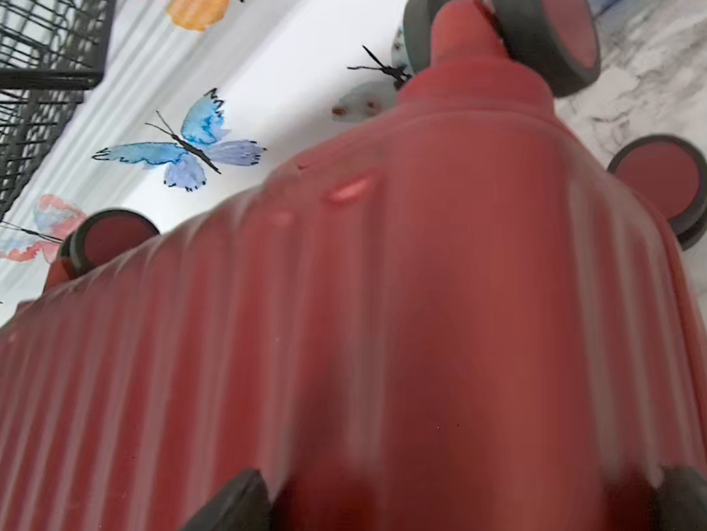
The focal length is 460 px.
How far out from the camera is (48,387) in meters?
0.23

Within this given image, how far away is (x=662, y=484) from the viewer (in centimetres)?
8.2

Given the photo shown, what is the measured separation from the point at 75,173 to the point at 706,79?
54.5cm

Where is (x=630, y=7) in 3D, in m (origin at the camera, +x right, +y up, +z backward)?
(0.201, 0.175, -0.292)

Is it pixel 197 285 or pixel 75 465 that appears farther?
pixel 75 465

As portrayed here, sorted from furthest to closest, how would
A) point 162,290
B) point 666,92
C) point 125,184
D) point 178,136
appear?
point 125,184 → point 178,136 → point 666,92 → point 162,290

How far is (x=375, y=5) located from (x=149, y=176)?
0.28 meters

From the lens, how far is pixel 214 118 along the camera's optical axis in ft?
1.45

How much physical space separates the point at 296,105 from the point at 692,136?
1.054 ft

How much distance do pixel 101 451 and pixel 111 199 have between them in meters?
0.42

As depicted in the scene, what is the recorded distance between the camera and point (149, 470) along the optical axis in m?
0.15

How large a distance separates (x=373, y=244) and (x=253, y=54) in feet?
1.10

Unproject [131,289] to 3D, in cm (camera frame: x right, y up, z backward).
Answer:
(-7.7, -0.7, -18.8)

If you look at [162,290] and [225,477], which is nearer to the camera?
[225,477]

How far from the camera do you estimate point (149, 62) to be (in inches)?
15.56

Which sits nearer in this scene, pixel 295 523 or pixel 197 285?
pixel 295 523

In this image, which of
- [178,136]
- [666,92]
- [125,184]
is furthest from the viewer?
[125,184]

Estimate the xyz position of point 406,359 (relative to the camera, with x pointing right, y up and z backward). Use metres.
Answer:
(0.011, -0.016, -0.086)

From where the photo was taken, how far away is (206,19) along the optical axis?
0.36m

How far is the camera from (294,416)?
0.10 meters

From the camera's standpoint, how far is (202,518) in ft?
0.30

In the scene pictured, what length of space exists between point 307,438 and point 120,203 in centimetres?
50.6

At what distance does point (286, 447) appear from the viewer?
4.12 inches
